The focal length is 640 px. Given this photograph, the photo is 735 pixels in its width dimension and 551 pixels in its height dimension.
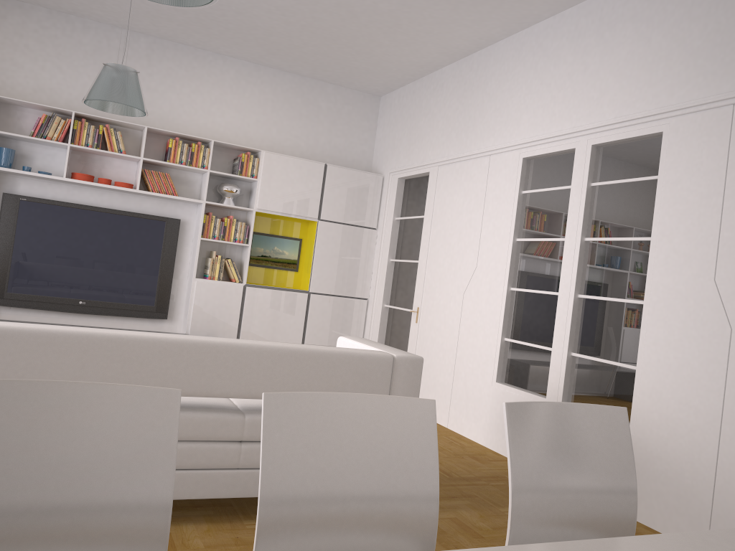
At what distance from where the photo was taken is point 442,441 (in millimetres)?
5159

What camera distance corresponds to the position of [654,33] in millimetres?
4132

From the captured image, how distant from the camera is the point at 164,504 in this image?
52.5 inches

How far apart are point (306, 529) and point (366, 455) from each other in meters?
0.23

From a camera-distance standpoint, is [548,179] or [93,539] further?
[548,179]

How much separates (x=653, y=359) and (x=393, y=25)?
141 inches

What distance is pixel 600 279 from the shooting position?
4342 mm

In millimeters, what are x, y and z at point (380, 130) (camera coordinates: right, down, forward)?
(154, -1608, 7791)

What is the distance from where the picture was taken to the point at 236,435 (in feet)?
9.81

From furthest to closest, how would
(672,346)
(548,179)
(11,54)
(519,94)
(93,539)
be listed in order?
(11,54) > (519,94) > (548,179) > (672,346) > (93,539)

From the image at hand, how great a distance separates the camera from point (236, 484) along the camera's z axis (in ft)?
9.82

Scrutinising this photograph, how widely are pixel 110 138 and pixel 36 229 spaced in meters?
1.14

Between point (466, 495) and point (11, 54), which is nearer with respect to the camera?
point (466, 495)

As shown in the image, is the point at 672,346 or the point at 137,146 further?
the point at 137,146

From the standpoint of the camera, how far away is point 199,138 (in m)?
6.66

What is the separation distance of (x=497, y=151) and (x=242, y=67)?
327 cm

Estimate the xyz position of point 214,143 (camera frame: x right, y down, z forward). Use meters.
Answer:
(-1.65, -1.27, 6.84)

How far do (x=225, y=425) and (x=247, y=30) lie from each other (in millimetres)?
4480

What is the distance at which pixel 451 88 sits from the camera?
638 centimetres

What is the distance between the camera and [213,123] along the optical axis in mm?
7041

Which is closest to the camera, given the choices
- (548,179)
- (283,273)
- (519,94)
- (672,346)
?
(672,346)

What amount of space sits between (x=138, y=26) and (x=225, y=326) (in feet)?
10.5

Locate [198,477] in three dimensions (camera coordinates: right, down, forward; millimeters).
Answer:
(-775, 988, 2919)
